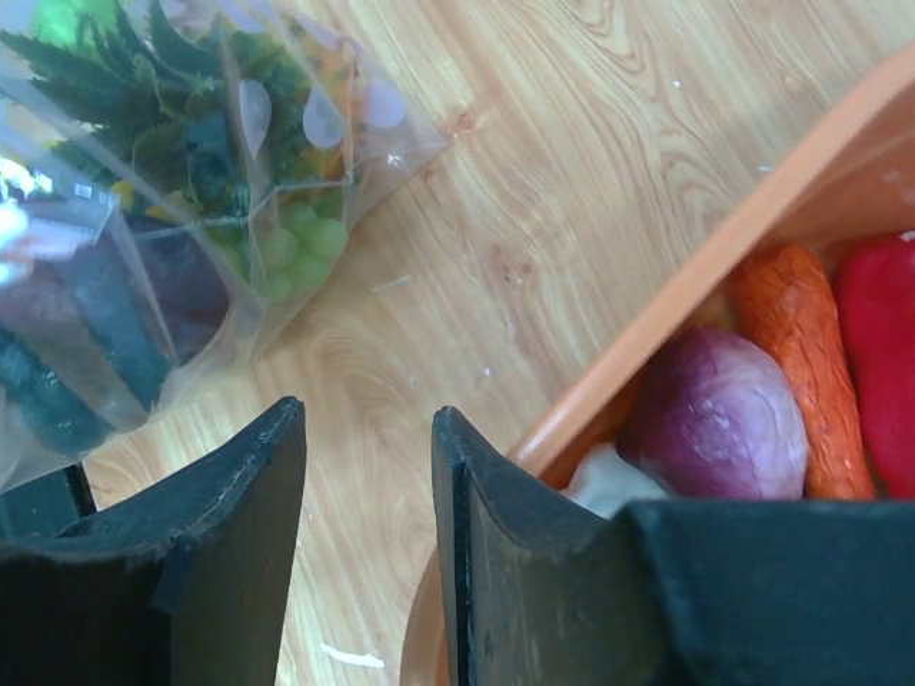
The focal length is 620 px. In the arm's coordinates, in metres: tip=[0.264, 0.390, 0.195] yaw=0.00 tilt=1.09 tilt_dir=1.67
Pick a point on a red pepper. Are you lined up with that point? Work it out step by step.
Red pepper: at (912, 275)
Where the gripper would land if lowered vertically: (444, 440)
Offset right in the image ≈ 0.182 m
Offset up in the image ≈ 0.056 m
Image right, in the arm's axes = (cos(yaw), sin(yaw)) = (cos(0.00), sin(0.00)) = (1.000, 0.000)
Image up, in the arm's axes = (-sin(yaw), cos(yaw)) = (0.000, 1.000)
Move = offset right × image right + offset up × image up = 0.182 × (1.000, 0.000) + 0.056 × (0.000, 1.000) = (0.182, 0.056) m
New position = tip + move = (0.264, 0.390) + (0.182, 0.056) = (0.446, 0.446) m
Length of the move = √(0.182² + 0.056²) = 0.190 m
Lined up (within 0.02 m)? 0.190 ≥ 0.02, so no
